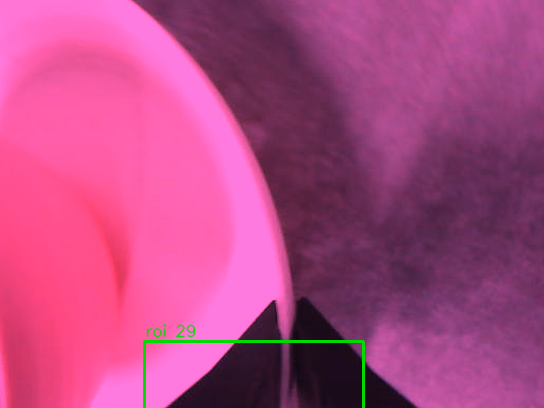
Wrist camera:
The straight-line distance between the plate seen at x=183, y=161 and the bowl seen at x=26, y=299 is 5.3 cm.
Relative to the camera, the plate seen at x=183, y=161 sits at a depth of 13.8 cm.
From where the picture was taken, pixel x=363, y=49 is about 11.6 cm away.
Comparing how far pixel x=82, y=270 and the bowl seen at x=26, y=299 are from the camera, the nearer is the bowl seen at x=26, y=299.
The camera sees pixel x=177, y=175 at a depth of 13.9 cm.
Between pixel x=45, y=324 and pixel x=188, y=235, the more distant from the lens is pixel x=188, y=235.
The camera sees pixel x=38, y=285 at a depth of 11.6 cm.
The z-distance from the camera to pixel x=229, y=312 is 13.6 cm.
